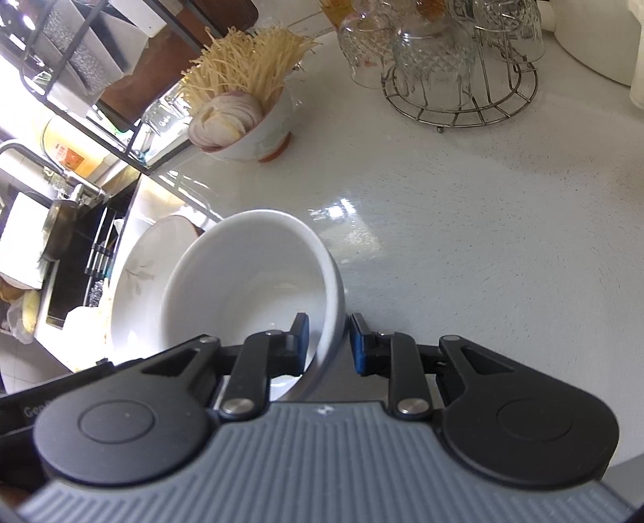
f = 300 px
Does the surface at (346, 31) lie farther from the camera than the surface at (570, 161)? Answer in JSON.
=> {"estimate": true}
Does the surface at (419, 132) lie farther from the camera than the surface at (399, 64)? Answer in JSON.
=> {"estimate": true}
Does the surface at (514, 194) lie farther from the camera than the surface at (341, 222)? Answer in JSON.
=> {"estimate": false}
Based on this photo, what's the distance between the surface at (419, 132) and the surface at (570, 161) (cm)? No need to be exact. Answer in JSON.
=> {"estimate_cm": 14}
